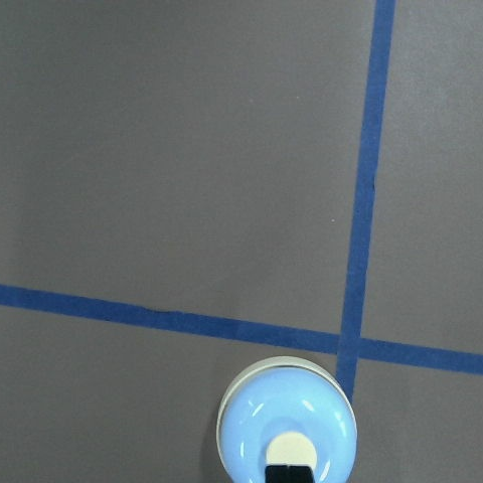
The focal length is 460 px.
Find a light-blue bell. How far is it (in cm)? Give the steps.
Location: (287, 429)
Edge pixels: (217, 419), (355, 419)
Apparent size = 355 - 217 = 138 px
True size ~ 5.9 cm
Depth = focal length * true size / apparent size = 460 * 5.9 / 138 = 19.7 cm
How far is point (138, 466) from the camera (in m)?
0.22
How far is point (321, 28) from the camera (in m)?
0.23
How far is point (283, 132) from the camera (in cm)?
23.1
